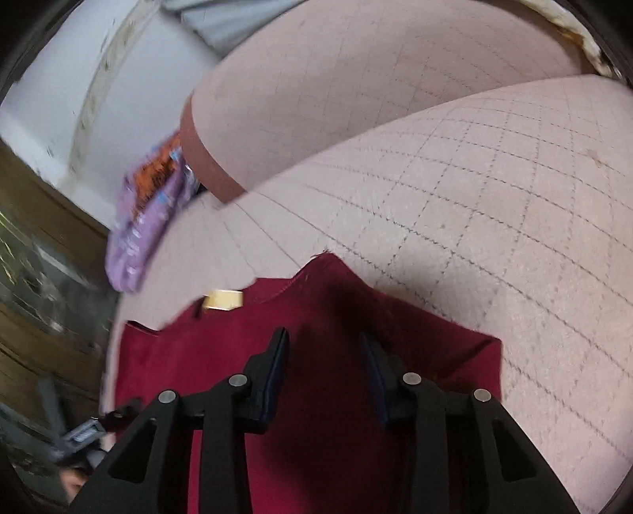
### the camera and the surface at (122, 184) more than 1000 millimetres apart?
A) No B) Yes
A) No

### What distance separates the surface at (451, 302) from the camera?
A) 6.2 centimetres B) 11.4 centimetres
B) 11.4 centimetres

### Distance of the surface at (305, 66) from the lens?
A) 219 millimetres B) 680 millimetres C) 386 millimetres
A) 219 millimetres

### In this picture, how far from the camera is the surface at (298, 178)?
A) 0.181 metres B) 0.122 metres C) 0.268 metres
C) 0.268 metres

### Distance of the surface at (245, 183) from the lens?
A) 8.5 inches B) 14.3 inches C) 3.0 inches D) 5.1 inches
B) 14.3 inches

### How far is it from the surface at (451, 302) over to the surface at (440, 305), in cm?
0.6 centimetres

